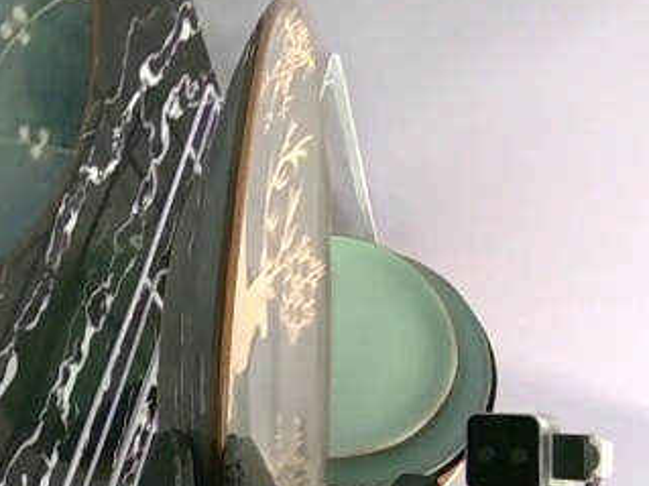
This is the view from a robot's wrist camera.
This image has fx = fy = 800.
What's the depth to pixel (104,281)?
A) 49.1 cm B) 6.0 cm C) 12.1 cm D) 24.4 cm
Answer: A) 49.1 cm
More than 20 cm between the camera and pixel (51,456)?
A) No B) Yes
Answer: B) Yes
From the camera's point of view, is pixel (17,151) or pixel (116,405) farther away?
A) pixel (17,151) B) pixel (116,405)
Answer: B) pixel (116,405)
What's the distance from my viewpoint to pixel (387,23)?
A) 108.9 cm B) 18.7 cm C) 33.6 cm D) 60.5 cm
Answer: D) 60.5 cm
